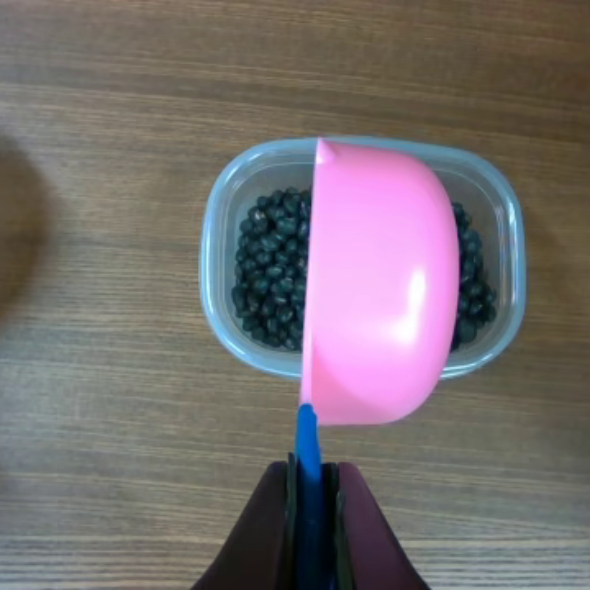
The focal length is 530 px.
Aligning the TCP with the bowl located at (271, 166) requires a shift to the left.
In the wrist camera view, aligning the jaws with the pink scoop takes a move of 1.4cm to the right and 3.6cm up.
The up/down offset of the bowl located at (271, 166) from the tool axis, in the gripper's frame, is 1.8cm up.
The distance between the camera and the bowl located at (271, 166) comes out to 26.9cm.
